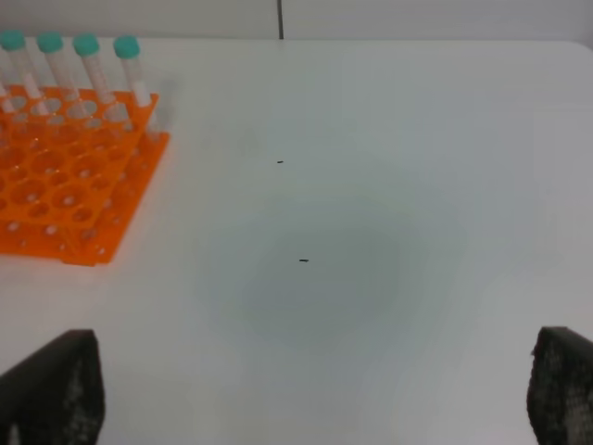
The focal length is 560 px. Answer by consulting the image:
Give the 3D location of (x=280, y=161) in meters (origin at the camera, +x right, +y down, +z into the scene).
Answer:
(-0.018, -0.061, 0.558)

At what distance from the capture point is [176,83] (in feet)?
2.129

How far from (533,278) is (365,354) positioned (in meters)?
0.155

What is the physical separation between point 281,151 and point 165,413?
11.03 inches

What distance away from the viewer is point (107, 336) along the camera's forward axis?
0.431 m

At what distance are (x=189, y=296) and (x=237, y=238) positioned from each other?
69mm

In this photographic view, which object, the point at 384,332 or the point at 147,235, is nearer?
the point at 384,332

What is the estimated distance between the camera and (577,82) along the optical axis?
0.634 metres

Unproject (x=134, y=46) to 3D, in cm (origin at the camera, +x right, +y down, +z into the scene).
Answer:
(-14.5, -15.6, 50.4)

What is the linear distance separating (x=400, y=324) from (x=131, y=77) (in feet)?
1.060

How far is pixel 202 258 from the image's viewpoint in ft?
1.571

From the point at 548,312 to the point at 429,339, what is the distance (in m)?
0.096

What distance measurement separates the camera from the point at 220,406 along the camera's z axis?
392 millimetres

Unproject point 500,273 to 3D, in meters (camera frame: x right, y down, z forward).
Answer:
(0.164, 0.040, 0.462)

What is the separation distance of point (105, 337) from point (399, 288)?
0.231 metres

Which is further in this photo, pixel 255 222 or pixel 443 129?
pixel 443 129

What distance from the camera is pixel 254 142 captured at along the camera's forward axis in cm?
57.9

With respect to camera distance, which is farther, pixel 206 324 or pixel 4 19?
pixel 4 19

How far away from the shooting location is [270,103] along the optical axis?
621 millimetres

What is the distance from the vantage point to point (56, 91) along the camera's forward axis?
0.529 m

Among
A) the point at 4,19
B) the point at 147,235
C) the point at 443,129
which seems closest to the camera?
the point at 147,235

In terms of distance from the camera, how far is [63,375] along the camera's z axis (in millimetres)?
98

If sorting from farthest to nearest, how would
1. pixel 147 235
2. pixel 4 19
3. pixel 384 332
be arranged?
pixel 4 19
pixel 147 235
pixel 384 332
